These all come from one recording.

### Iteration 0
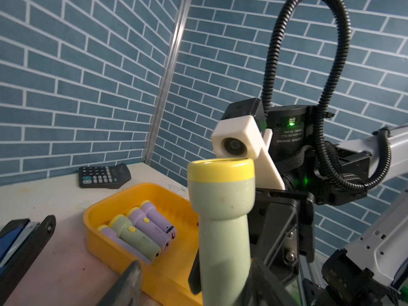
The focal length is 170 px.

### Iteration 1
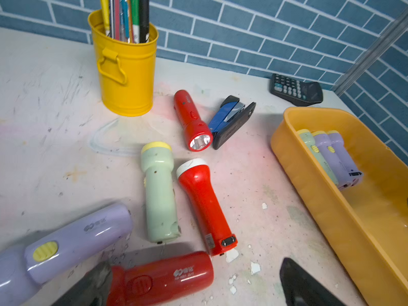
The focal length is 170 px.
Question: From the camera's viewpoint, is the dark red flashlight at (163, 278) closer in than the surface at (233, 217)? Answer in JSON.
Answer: {"result": true}

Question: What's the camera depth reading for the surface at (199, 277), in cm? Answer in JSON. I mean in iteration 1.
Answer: {"result_cm": 16.5}

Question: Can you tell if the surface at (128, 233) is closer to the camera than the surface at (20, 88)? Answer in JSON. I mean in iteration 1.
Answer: {"result": true}

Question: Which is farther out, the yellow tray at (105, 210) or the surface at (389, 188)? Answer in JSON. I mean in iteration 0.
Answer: {"result": "surface at (389, 188)"}

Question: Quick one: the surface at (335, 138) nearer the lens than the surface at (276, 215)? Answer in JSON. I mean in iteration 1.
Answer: {"result": false}

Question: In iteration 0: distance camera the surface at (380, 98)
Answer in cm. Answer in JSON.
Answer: {"result_cm": 54.1}

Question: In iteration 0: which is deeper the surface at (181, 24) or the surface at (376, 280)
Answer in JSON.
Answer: {"result": "surface at (181, 24)"}

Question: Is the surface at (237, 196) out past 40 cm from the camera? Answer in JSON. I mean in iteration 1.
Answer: {"result": false}

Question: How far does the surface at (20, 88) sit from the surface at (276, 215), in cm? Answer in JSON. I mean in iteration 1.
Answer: {"result_cm": 46.5}

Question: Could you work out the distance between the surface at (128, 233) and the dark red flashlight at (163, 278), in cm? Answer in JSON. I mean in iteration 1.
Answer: {"result_cm": 6.1}

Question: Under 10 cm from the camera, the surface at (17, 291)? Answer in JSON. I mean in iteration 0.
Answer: {"result": false}

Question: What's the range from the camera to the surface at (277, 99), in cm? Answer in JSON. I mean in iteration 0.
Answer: {"result_cm": 64.5}

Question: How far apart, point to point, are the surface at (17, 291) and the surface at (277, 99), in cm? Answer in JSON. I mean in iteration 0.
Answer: {"result_cm": 77.2}

